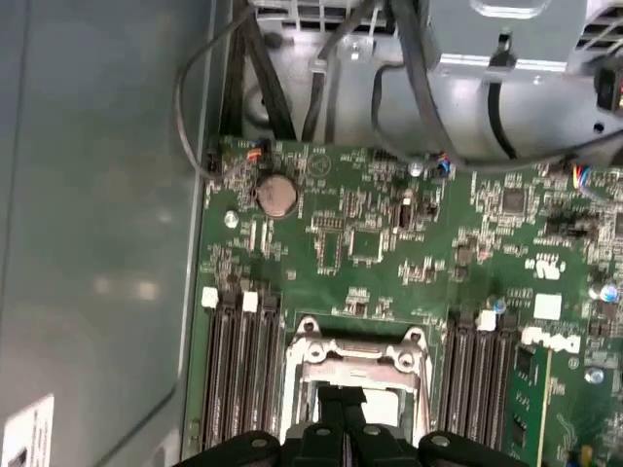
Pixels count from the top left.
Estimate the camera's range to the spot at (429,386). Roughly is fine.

Maybe 20 cm.

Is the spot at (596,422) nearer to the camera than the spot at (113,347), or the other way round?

Should be the spot at (113,347).

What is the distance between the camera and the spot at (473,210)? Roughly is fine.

20 cm or so.

